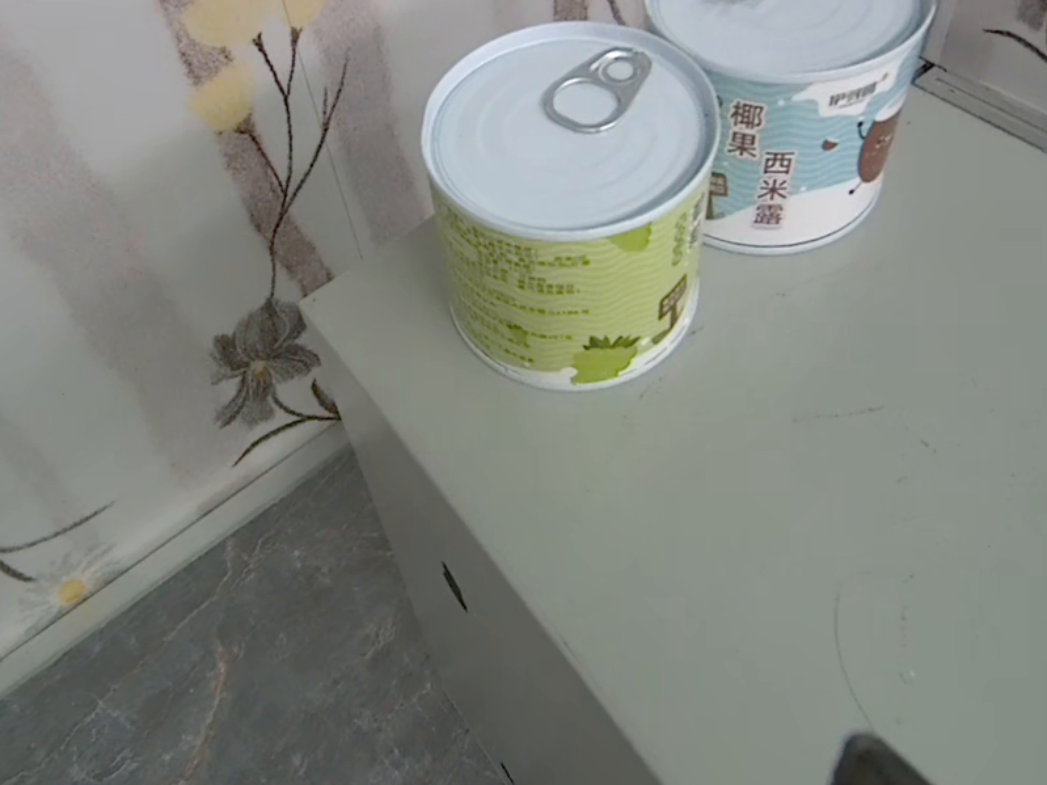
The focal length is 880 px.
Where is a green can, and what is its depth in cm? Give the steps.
Location: (569, 195)
Edges: (435, 206), (705, 206)
Size in pixels = 705 - 435 = 270 px
Actual size ≈ 6.4 cm
Distance = focal length × actual size / size in pixels = 880 × 6.4 / 270 = 20.9 cm
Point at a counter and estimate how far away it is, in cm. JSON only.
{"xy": [1021, 506], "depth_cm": 20.6}
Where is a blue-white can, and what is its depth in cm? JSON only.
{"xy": [794, 87], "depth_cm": 22.2}
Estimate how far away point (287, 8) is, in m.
0.50
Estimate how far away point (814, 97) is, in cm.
22.3
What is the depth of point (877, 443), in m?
0.22
